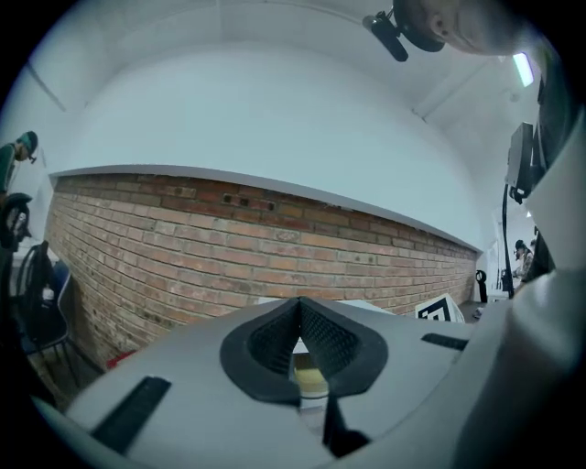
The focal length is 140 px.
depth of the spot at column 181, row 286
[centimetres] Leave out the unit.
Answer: 46.5
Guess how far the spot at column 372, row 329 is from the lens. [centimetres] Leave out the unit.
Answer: 5.8
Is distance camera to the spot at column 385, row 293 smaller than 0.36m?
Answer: nope
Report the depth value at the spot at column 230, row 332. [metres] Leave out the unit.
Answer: 0.059
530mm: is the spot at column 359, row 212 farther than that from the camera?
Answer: yep
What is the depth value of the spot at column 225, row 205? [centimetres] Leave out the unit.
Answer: 56.0
